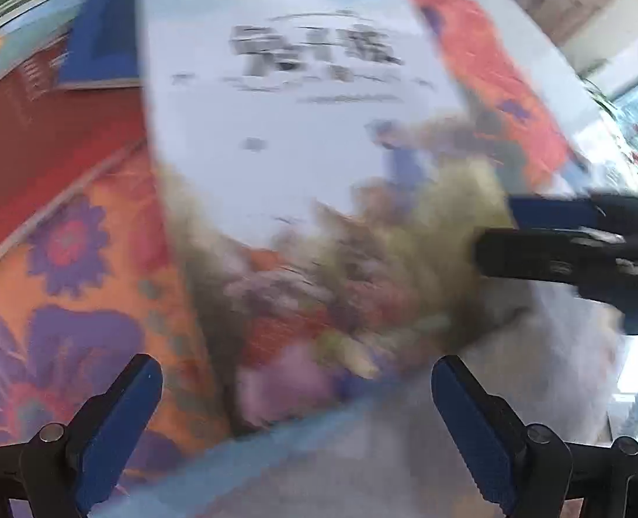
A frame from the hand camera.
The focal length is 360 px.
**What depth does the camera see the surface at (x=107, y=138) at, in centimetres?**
13 cm

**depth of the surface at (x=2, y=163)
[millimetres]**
107 mm

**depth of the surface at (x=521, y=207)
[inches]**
7 in

